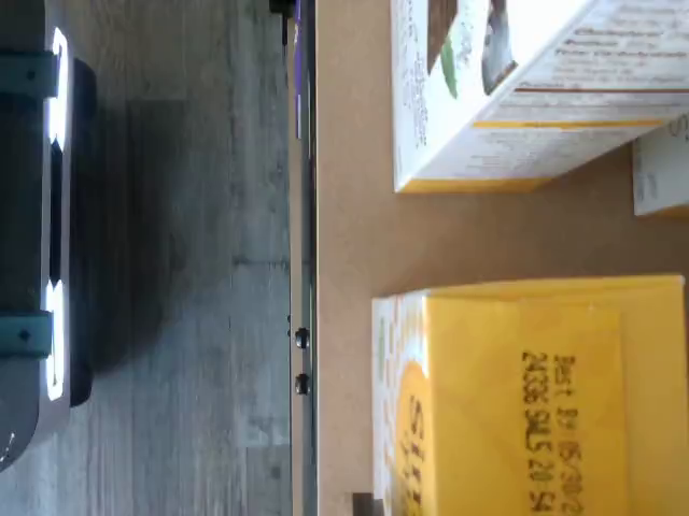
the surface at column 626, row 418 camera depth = 110 mm
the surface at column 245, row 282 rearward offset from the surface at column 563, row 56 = 880 mm
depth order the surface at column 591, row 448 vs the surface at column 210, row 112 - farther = the surface at column 210, row 112
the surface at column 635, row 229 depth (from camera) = 256 mm
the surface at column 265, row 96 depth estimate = 1015 mm
